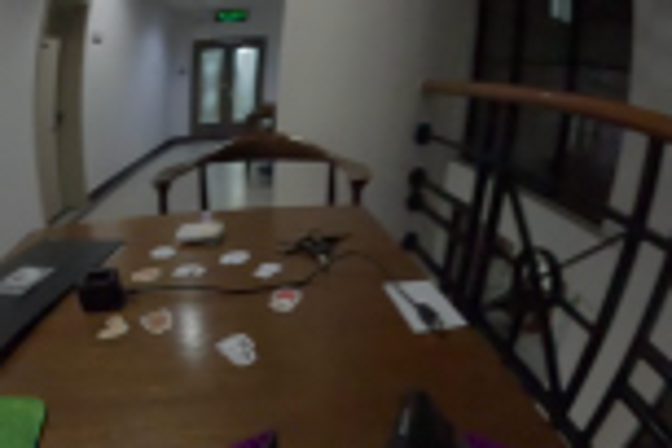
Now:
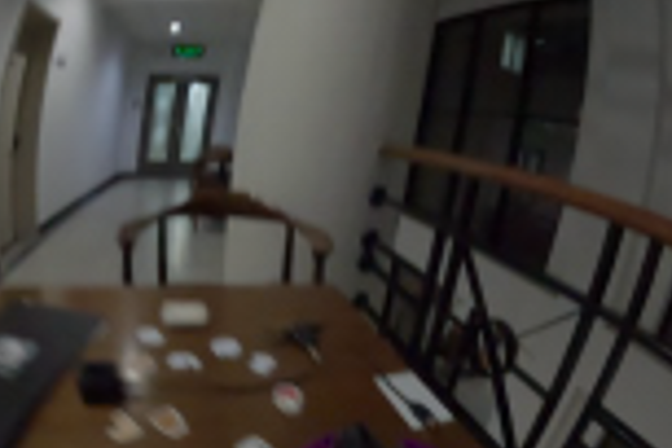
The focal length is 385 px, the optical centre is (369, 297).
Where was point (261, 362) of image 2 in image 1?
[266, 269]
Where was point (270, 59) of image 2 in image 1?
[302, 8]
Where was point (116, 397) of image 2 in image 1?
[115, 304]
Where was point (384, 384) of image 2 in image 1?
[393, 289]
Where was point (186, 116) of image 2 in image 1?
[236, 78]
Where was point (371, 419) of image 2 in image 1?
[369, 320]
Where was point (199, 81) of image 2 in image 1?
[246, 44]
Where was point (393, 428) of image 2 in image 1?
[392, 331]
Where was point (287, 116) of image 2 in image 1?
[324, 60]
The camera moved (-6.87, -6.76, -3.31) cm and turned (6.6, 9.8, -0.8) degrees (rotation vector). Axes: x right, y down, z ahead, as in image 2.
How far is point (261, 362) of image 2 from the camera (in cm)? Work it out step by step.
In image 1: (266, 269)
Lens distortion: small
Corrected for the turn = (266, 269) rotated by (-6.6, -9.8, 0.8) degrees = (192, 311)
Shift in x = 192 - 261 = -69 px
Pixels from centre = 192 - 369 = -177 px
Depth = (focal length * move right - pixels from centre * move ahead) / shift = (385 * (-6.87) - (-177) * (-3.31)) / (-69) = (-2644.95 - 585.87) / (-69) = -3230.82 / (-69) = 46.8 cm
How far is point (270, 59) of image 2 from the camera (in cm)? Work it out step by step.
In image 1: (302, 8)
Lens distortion: too large to triangulate
Estimated depth ~ 135.3 cm
